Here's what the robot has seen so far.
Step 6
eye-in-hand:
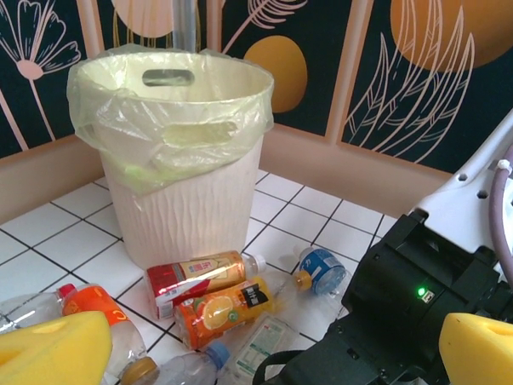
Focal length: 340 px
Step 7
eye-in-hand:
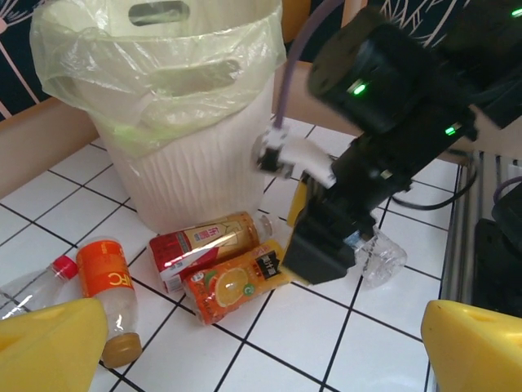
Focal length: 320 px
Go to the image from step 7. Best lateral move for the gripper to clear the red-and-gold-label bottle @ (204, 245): right.
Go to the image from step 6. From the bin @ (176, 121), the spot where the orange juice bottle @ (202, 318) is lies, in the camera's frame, 2 centimeters to the right, 24 centimeters down and 5 centimeters forward.
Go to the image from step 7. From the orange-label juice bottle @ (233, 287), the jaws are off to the right as seen in the photo.
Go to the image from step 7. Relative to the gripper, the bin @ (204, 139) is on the left.
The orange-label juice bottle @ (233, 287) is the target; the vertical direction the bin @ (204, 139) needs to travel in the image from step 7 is down.
